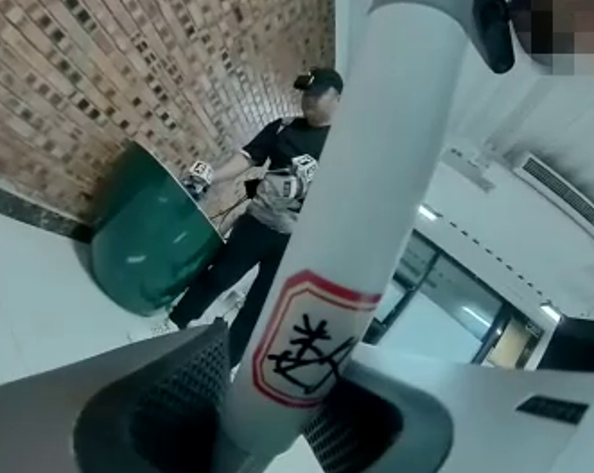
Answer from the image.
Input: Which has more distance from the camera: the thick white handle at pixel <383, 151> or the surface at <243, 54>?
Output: the surface at <243, 54>
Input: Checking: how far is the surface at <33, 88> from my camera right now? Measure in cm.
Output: 60.7 centimetres
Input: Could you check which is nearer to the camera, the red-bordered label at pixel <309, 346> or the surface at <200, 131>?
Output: the red-bordered label at pixel <309, 346>
